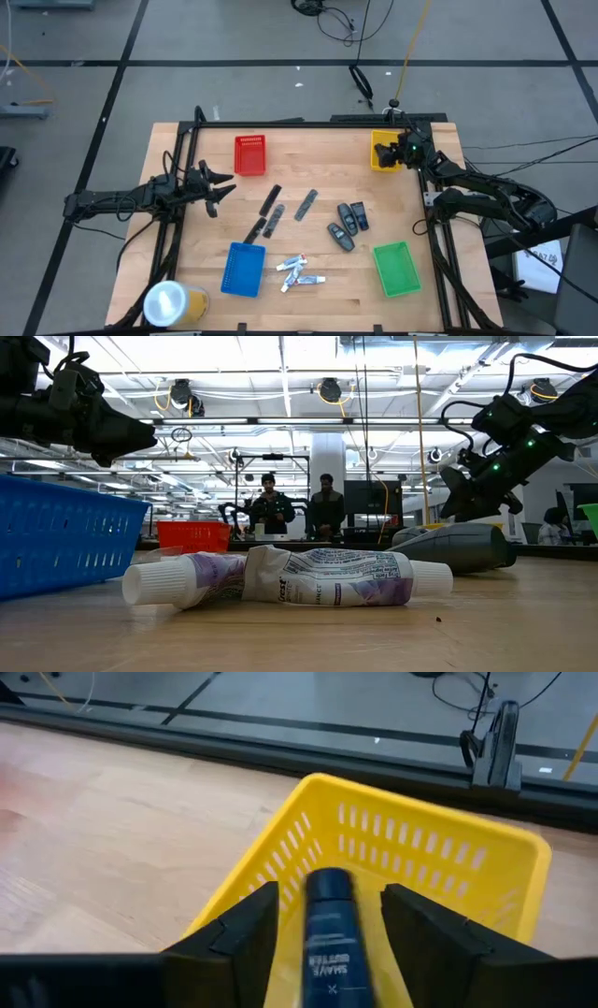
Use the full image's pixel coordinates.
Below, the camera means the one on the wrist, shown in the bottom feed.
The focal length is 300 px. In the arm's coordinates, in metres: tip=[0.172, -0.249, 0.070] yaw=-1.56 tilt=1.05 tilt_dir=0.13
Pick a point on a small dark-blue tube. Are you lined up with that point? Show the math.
Small dark-blue tube: at (329, 919)
Going straight down, the gripper lands at: (340, 934)
Error right in the image ≈ -0.005 m
Error up in the image ≈ 0.007 m
Image right, in the arm's axes = (cos(yaw), sin(yaw)) = (cos(-1.56), sin(-1.56)) = (0.011, -1.000)
Image up, in the arm's axes = (-sin(yaw), cos(yaw)) = (1.000, 0.011)
Move = error right × image right + error up × image up = -0.005 × (0.011, -1.000) + 0.007 × (1.000, 0.011) = (0.007, 0.005) m
New position = tip + move = (0.172, -0.249) + (0.007, 0.005) = (0.179, -0.244) m
Distance to move = √(0.007² + 0.005²) = 0.009 m
Lined up (within 0.02 m)? 0.009 < 0.02, so yes
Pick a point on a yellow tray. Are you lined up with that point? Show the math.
Yellow tray: at (439, 849)
Going straight down, the gripper lands at: (340, 934)
Error right in the image ≈ 0.052 m
Error up in the image ≈ 0.036 m
Image right, in the arm's axes = (cos(yaw), sin(yaw)) = (cos(-1.56), sin(-1.56)) = (0.011, -1.000)
Image up, in the arm's axes = (-sin(yaw), cos(yaw)) = (1.000, 0.011)
Move = error right × image right + error up × image up = 0.052 × (0.011, -1.000) + 0.036 × (1.000, 0.011) = (0.037, -0.052) m
New position = tip + move = (0.172, -0.249) + (0.037, -0.052) = (0.209, -0.301) m
Distance to move = √(0.037² + (-0.052)²) = 0.064 m
Lined up (within 0.02 m)? 0.064 ≥ 0.02, so no
